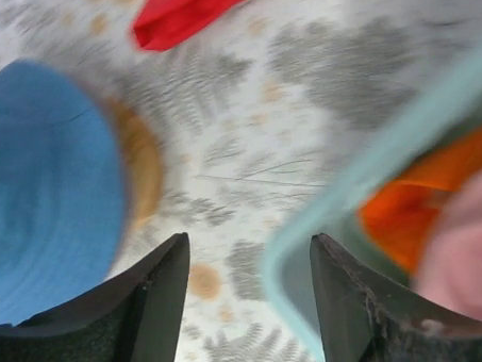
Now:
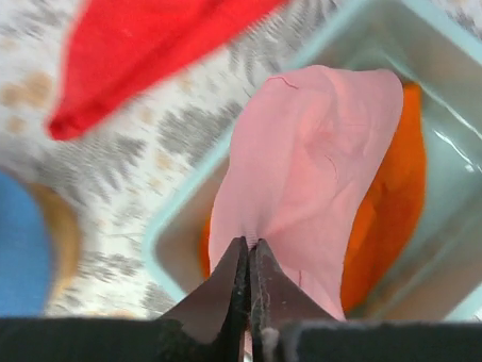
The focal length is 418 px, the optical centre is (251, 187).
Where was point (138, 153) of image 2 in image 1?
[240, 77]
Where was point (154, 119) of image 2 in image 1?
[266, 33]
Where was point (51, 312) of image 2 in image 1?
[128, 247]
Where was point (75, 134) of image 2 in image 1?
[166, 45]
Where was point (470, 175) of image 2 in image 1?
out of view
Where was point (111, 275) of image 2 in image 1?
[195, 221]
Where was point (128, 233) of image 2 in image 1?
[219, 176]
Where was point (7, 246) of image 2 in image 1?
[75, 185]
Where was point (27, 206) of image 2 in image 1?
[101, 135]
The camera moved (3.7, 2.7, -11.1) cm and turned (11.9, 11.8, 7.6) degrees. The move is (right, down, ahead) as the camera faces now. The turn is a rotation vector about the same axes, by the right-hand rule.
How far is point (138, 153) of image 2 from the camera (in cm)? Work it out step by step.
Match in image 1: (240, 77)
Lens distortion: small
Corrected for the turn = (240, 77) rotated by (-11.9, -11.8, -7.6) degrees = (145, 173)
Parallax in y = 173 − 153 = 20 px
Pixels from centre = 173 − 187 = -14 px
Depth = (focal length × move down − pixels from centre × move ahead) / parallax = (418 × 2.7 − (-14) × (-11.1)) / 20 = (1128.6 − 155.4) / 20 = 973.2 / 20 = 48.7 cm
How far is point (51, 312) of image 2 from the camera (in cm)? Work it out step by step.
Match in image 1: (128, 247)
Lens distortion: small
Corrected for the turn = (128, 247) rotated by (-11.9, -11.8, -7.6) degrees = (33, 375)
Parallax in y = 375 − 312 = 63 px
Pixels from centre = 375 − 187 = 188 px
Depth = (focal length × move down − pixels from centre × move ahead) / parallax = (418 × 2.7 − 188 × (-11.1)) / 63 = (1128.6 − (-2086.8)) / 63 = 3215.4 / 63 = 51.0 cm
